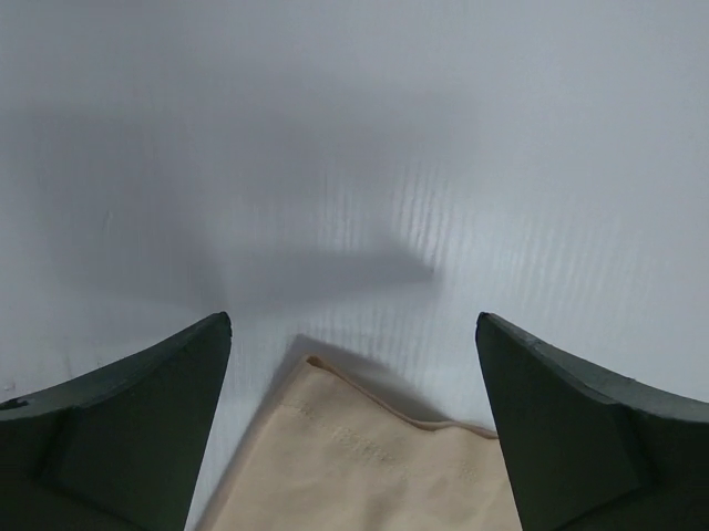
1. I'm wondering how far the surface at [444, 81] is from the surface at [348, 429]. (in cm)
13.8 cm
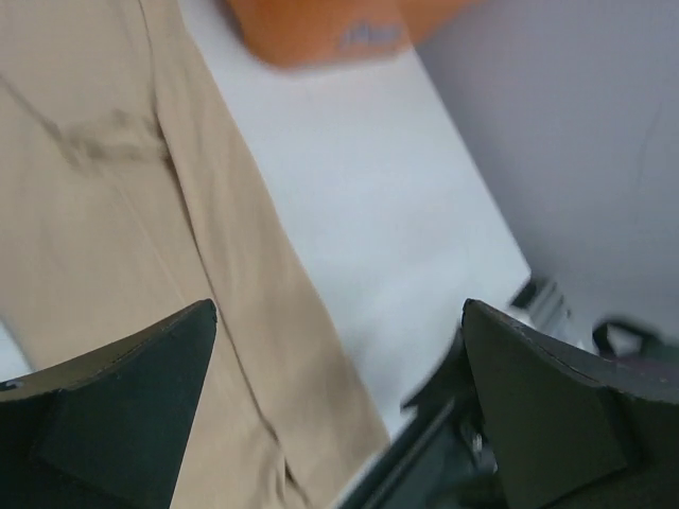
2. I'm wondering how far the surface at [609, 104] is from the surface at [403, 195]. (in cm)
34.7 cm
